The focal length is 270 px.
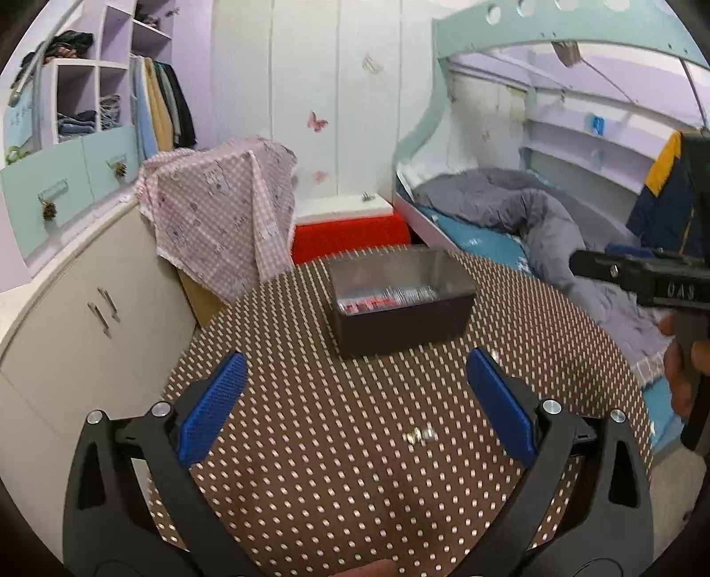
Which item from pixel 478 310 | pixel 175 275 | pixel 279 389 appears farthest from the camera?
pixel 175 275

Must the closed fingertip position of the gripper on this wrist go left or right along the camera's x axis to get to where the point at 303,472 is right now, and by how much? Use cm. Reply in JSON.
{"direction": "left", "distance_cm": 4.1}

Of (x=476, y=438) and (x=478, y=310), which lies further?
(x=478, y=310)

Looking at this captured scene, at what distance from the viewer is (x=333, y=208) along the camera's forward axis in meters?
1.527

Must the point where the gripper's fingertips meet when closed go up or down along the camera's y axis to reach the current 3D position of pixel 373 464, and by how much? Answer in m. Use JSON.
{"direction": "down", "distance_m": 0.114}

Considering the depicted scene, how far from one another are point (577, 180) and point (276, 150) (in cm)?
191.5

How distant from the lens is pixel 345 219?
149.5 cm

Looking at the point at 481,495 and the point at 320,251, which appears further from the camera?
the point at 320,251

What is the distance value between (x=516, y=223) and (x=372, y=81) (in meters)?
1.164

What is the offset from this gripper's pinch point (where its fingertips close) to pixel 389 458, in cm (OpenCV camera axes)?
(2.6, 11.1, 5.0)

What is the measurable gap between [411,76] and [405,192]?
31.18 inches

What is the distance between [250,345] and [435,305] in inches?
7.92

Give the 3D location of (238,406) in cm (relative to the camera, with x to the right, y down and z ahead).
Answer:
(-11.1, 12.3, 21.7)

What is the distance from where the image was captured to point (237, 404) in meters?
0.219

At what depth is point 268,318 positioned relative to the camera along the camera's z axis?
0.322 meters

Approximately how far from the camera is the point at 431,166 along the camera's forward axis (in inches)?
67.09

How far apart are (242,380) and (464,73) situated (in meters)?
2.076

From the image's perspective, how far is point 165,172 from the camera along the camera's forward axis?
0.769 meters

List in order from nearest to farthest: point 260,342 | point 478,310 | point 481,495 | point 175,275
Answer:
point 481,495 → point 260,342 → point 478,310 → point 175,275

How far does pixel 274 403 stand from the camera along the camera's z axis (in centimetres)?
22.4

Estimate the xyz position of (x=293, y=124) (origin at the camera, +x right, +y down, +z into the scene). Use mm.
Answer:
(-374, -888, 1421)

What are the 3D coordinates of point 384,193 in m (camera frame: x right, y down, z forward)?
(0.190, -0.547, 1.796)

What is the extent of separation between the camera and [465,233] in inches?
45.77

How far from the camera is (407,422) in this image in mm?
208

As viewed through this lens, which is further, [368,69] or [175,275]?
[368,69]

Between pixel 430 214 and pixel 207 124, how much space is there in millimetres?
1343

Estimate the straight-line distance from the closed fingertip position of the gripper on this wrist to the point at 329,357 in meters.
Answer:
0.154
